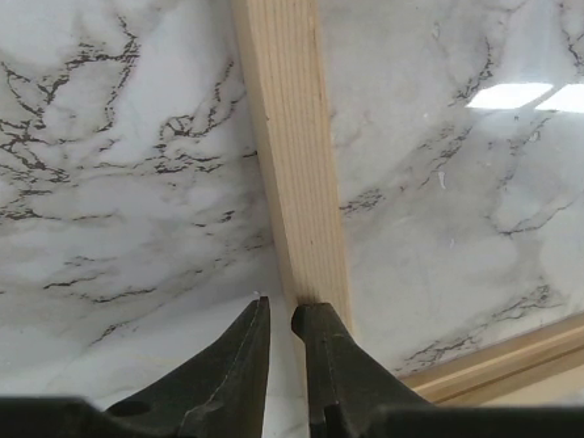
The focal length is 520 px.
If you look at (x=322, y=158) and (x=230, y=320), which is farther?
(x=230, y=320)

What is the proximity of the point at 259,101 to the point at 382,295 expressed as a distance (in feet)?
0.28

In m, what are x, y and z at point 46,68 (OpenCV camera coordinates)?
(-0.057, -0.035, 0.124)

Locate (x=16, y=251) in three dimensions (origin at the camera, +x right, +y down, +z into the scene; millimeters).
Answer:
(-73, 9, 139)

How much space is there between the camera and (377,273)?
6.92 inches

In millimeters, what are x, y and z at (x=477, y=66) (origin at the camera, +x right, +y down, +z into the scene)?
(56, -46, 155)

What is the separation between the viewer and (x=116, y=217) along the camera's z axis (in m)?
0.14

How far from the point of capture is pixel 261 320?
124mm

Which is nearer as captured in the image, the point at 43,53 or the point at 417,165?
the point at 43,53

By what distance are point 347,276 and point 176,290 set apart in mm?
56

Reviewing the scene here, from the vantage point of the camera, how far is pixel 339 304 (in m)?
0.17

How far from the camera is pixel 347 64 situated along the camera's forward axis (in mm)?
144

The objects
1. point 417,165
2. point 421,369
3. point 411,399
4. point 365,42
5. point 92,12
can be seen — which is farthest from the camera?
point 421,369

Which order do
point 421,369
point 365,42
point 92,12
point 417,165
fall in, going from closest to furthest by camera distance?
1. point 92,12
2. point 365,42
3. point 417,165
4. point 421,369

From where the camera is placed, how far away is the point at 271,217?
151 mm

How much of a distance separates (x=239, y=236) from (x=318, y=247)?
24mm

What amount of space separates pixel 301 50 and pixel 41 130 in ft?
0.22

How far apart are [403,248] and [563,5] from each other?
3.51 inches

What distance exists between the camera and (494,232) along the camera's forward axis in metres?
0.18

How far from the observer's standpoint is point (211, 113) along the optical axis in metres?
0.14

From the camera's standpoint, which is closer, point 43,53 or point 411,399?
point 411,399

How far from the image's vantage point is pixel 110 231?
14.4cm

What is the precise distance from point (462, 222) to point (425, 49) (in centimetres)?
6.1
